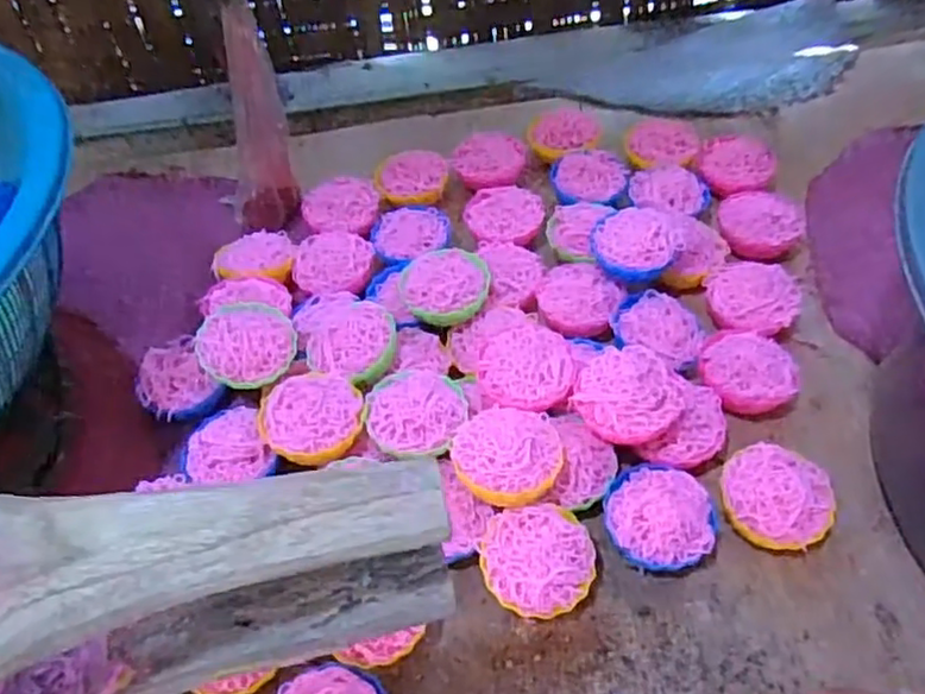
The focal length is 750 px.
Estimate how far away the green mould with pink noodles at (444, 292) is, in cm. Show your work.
Edges: (399, 285), (491, 285)
Physical size ≈ 6.4 cm
Size in pixels = 491 - 399 = 92 px
Depth = focal length * physical size / size in pixels = 750 * 6.4 / 92 = 52.2 cm
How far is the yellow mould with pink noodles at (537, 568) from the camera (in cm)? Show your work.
Edges: (479, 560), (596, 560)
Physical size ≈ 6.6 cm
Size in pixels = 596 - 479 = 117 px
Depth = focal length * physical size / size in pixels = 750 * 6.6 / 117 = 42.3 cm
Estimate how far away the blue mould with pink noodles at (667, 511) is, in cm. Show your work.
Edges: (602, 518), (716, 518)
Physical size ≈ 6.6 cm
Size in pixels = 716 - 602 = 114 px
Depth = focal length * physical size / size in pixels = 750 * 6.6 / 114 = 43.4 cm
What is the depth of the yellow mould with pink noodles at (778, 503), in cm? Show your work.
Edges: (722, 496), (835, 497)
Physical size ≈ 6.6 cm
Size in pixels = sqrt((835 - 722)^2 + (497 - 496)^2) = 113 px
Depth = focal length * physical size / size in pixels = 750 * 6.6 / 113 = 43.8 cm
